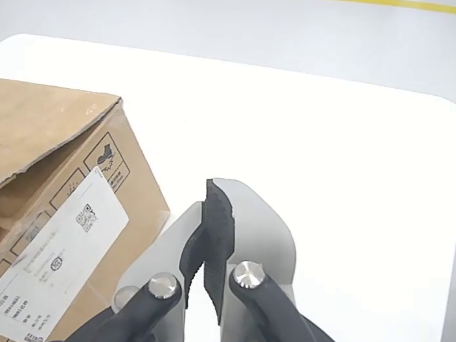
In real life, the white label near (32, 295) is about 125 millimetres long.
